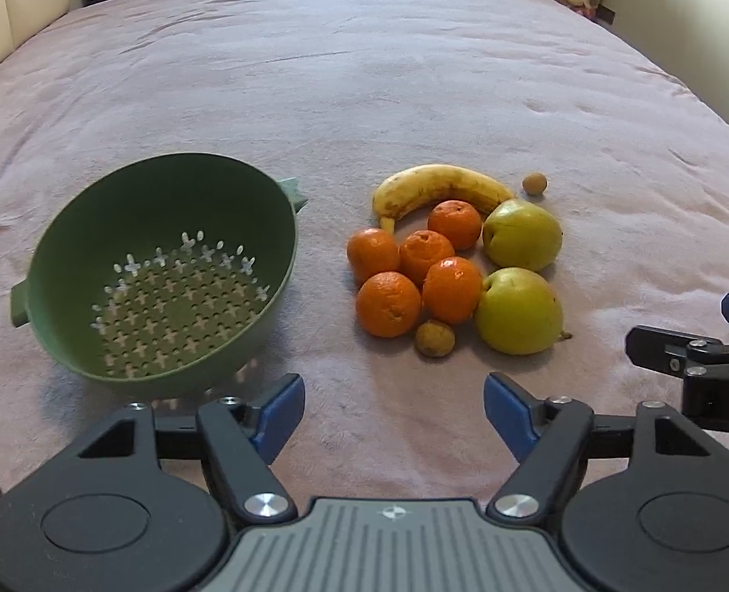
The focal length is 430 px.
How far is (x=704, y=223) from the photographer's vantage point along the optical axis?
414 millimetres

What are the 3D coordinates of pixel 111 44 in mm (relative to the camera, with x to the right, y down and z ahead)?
(-596, -567, 730)

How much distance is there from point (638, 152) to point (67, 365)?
0.686 m

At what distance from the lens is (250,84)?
1.828ft

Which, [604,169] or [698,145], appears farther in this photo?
[698,145]

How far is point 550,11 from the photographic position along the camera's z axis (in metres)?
1.039

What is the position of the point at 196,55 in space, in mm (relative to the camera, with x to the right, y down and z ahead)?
(-312, -430, 643)

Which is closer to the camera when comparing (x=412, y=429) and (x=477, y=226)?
(x=412, y=429)

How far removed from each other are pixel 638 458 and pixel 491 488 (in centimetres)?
19.8

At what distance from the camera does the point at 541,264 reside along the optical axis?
13.34 inches

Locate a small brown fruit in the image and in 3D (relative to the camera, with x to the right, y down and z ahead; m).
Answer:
[434,338], at (0.048, 0.030, 0.292)

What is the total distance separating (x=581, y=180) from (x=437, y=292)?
0.280 meters

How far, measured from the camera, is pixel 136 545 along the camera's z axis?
4.9cm

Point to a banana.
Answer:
(443,187)

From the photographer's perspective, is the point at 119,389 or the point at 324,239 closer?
the point at 119,389

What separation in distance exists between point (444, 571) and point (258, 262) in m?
0.301

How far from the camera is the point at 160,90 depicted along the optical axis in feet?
1.815

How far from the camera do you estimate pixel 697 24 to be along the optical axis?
3.892 feet

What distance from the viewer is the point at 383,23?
29.92 inches
